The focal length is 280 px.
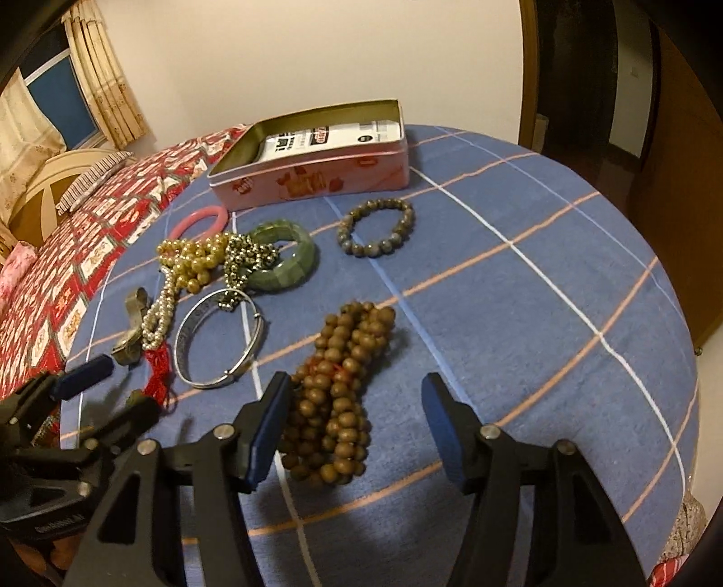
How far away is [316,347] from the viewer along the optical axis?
0.435 ft

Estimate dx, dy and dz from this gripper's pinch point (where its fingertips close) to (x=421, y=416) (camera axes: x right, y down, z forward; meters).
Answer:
(0.029, 0.012, -0.015)

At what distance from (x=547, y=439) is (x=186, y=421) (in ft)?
0.618

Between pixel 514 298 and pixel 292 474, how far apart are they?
147 millimetres

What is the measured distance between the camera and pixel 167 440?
0.123 m

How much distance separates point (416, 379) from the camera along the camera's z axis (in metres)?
0.125

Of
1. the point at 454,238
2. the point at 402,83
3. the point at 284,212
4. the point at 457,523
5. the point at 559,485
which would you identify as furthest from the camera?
the point at 402,83

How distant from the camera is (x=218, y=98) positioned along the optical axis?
138.8 centimetres

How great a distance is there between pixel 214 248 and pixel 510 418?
0.225 metres

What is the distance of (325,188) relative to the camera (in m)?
0.234

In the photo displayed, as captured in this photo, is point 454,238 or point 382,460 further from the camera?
point 454,238

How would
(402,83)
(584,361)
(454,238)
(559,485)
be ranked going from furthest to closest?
(402,83), (454,238), (584,361), (559,485)

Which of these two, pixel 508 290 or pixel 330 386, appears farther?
pixel 508 290

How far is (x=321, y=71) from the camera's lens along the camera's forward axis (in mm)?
1050

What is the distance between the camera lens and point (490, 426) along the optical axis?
0.074 meters

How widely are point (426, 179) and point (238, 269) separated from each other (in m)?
0.182

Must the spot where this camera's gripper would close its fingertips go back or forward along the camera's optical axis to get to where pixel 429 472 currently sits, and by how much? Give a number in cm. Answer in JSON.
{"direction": "back", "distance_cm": 3.1}

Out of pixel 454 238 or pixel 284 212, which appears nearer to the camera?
pixel 454 238

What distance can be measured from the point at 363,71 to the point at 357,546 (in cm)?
155.3

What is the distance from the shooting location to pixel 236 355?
0.153 metres

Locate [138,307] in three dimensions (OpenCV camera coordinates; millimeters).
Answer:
(-184, -1, 185)

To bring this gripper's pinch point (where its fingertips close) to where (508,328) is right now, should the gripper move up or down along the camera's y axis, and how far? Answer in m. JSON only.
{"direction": "up", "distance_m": 0.026}

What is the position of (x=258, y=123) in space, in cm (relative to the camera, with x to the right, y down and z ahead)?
(-12.9, -25.2, 30.1)

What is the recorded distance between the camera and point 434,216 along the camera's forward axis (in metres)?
0.196

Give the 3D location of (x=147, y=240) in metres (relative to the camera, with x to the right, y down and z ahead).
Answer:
(-0.254, -0.084, 0.265)

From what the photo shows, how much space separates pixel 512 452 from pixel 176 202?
41.8cm

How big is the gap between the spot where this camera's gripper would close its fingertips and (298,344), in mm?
41
